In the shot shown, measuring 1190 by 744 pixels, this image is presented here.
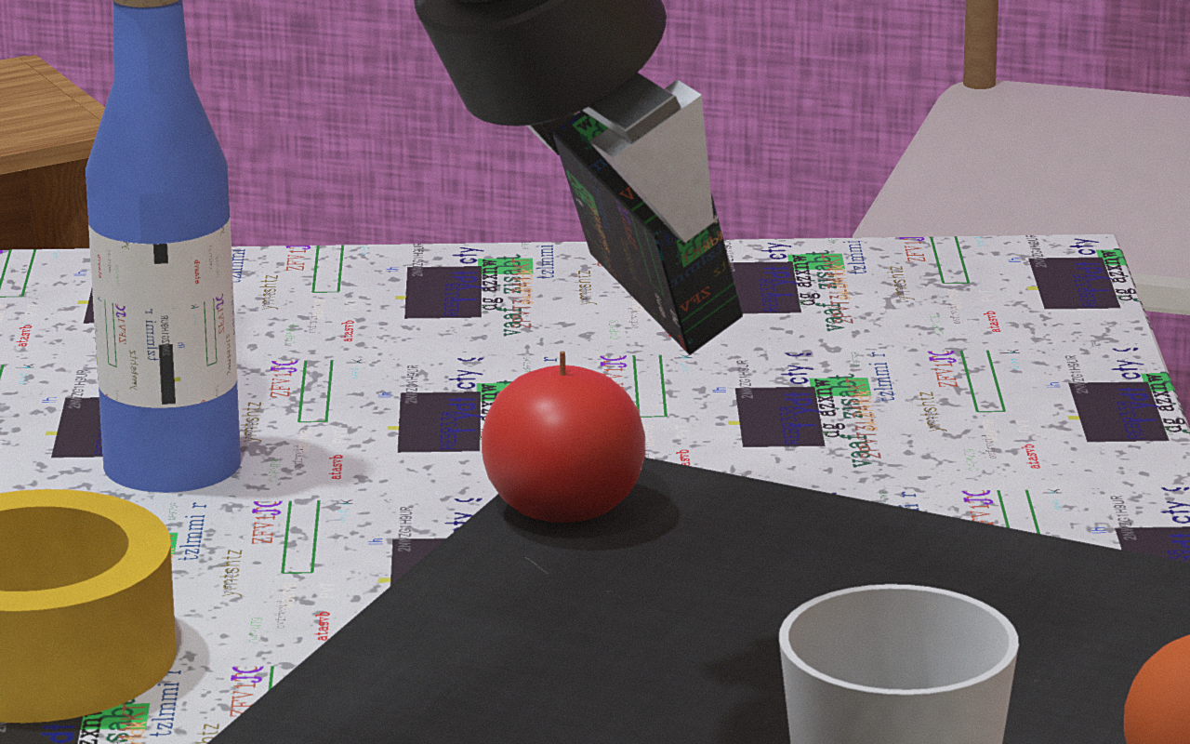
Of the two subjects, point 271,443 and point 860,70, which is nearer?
point 271,443

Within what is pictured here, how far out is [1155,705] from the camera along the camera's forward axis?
1464mm

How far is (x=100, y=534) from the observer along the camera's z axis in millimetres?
1621

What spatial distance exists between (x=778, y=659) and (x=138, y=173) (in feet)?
1.114

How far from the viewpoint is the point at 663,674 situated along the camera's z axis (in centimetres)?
159.2

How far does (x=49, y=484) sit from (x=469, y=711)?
0.281 m

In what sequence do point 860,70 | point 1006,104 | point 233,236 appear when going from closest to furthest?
1. point 1006,104
2. point 860,70
3. point 233,236

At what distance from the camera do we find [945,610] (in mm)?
1411

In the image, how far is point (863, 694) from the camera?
1346mm

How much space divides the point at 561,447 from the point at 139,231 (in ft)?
0.654

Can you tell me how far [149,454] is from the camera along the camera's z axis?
68.60 inches

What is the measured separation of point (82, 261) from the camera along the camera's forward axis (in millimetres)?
1993

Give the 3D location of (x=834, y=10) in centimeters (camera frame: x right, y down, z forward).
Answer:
(22.6, -34.0, 383.3)

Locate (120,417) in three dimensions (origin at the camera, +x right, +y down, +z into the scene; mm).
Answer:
(-203, 19, 1742)

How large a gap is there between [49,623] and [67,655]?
0.016 metres

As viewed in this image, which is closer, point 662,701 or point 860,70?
point 662,701

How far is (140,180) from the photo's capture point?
1.694 m
